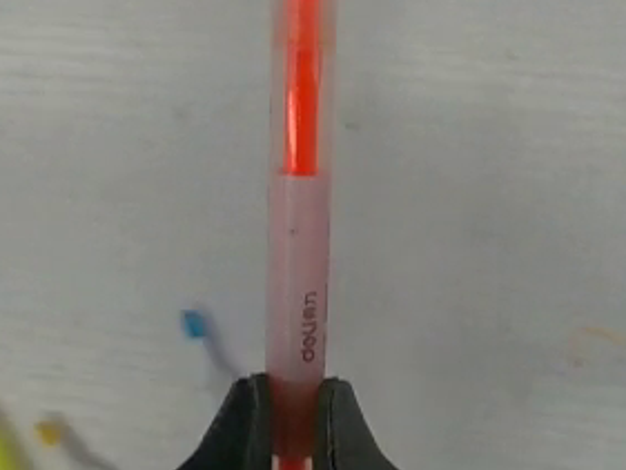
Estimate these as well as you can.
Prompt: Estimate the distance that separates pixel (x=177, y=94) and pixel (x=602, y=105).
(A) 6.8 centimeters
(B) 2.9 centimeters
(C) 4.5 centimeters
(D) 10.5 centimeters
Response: D

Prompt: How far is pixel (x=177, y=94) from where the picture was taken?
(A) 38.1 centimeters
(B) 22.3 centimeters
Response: B

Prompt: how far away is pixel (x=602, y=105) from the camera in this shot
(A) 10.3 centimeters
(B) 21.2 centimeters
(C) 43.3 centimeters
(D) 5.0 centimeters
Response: B

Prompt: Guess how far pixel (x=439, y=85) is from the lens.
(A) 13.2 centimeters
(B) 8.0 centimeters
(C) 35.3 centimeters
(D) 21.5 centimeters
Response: D

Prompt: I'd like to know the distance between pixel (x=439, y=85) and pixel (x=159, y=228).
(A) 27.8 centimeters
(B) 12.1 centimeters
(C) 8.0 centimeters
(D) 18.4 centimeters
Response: C

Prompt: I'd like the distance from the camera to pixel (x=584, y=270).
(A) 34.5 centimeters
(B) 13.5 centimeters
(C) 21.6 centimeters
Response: C

